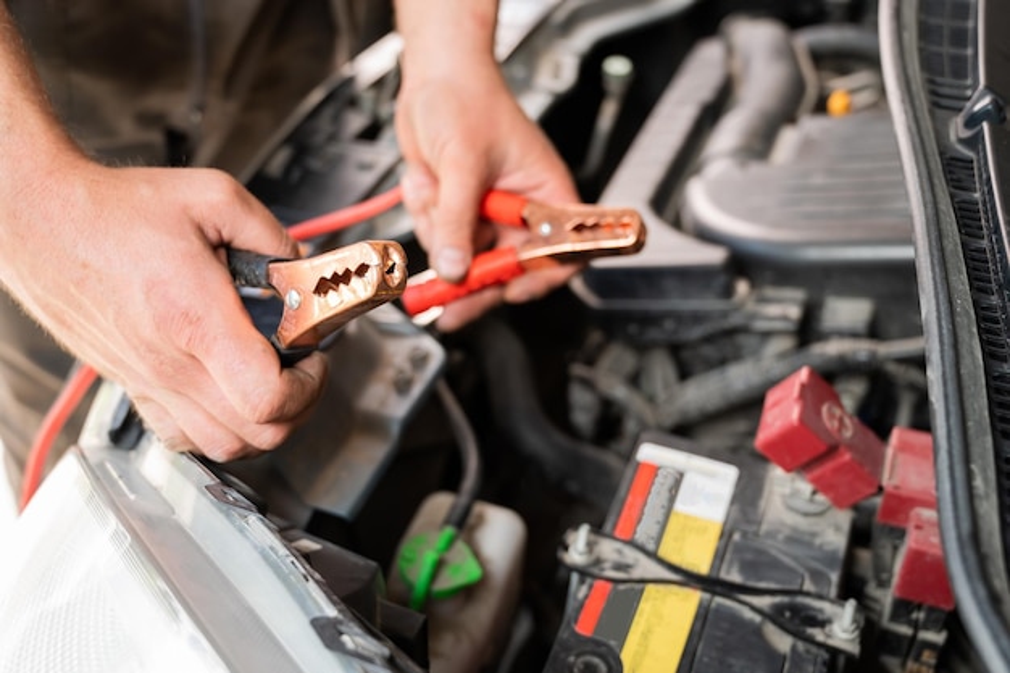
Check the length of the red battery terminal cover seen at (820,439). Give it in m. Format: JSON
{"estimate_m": 0.083}
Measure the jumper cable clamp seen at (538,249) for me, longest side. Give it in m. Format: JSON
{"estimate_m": 0.154}
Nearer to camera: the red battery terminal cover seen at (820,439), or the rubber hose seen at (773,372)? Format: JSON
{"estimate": "red battery terminal cover"}
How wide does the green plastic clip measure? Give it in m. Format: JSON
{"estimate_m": 0.045}
